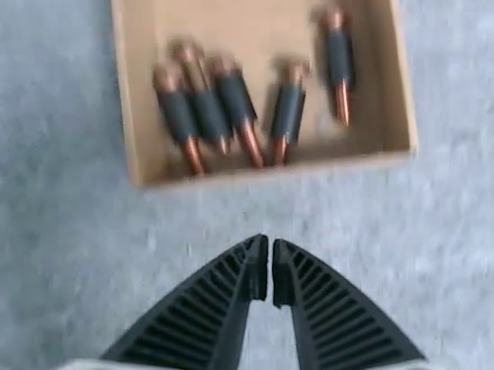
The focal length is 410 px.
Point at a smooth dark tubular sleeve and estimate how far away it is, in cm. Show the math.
Position in the image: (290, 105)
Edge pixels: (284, 135), (293, 84)
Span in the image = √((293 − 284)² + (135 − 84)²) = 52 px
Physical span ≈ 3.1 cm
Distance from the camera = focal length × physical span ÷ span in the image = 410 × 3.1 ÷ 52 = 24.4 cm
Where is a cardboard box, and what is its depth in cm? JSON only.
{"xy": [249, 5], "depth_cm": 26.9}
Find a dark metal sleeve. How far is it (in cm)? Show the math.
Position in the image: (175, 107)
Edge pixels: (170, 92), (186, 138)
Span in the image = √((186 − 170)² + (138 − 92)²) = 49 px
Physical span ≈ 3.0 cm
Distance from the camera = focal length × physical span ÷ span in the image = 410 × 3.0 ÷ 49 = 25.1 cm
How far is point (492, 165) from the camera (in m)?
0.257
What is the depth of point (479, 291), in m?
0.250
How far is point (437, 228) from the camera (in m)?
0.254
